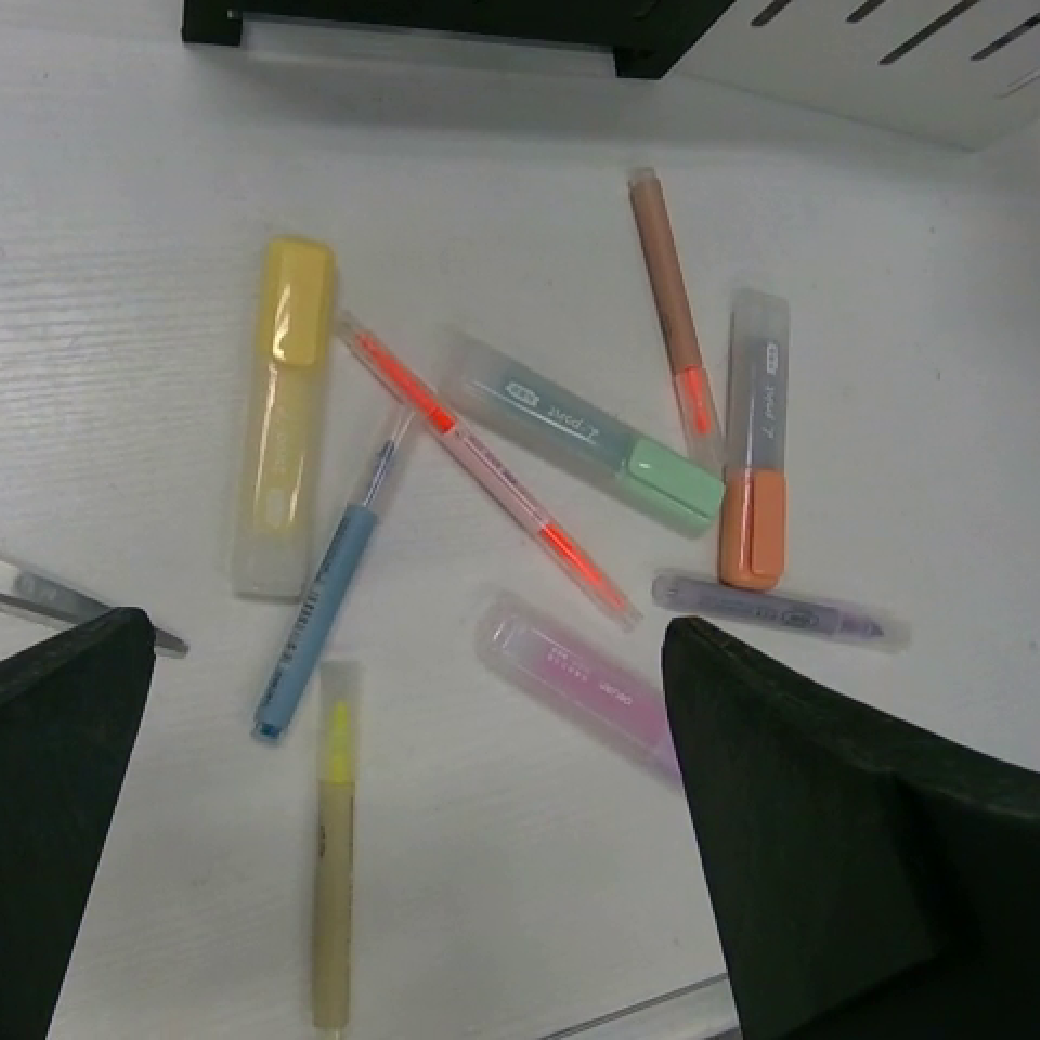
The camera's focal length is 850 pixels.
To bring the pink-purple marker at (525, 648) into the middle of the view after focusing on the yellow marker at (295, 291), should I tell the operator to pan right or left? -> Right
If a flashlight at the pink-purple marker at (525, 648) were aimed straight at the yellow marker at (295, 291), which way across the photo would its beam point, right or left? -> Left
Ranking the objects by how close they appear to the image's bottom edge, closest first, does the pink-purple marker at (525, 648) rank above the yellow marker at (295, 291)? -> Yes
